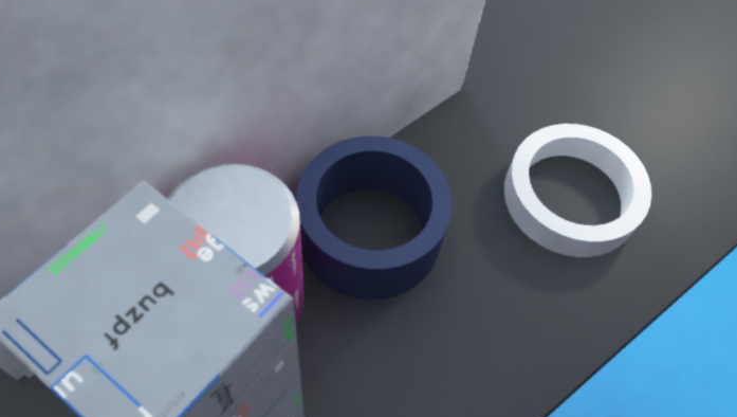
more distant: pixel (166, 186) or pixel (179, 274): pixel (166, 186)
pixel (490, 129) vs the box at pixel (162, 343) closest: box at pixel (162, 343)
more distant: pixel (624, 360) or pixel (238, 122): pixel (624, 360)
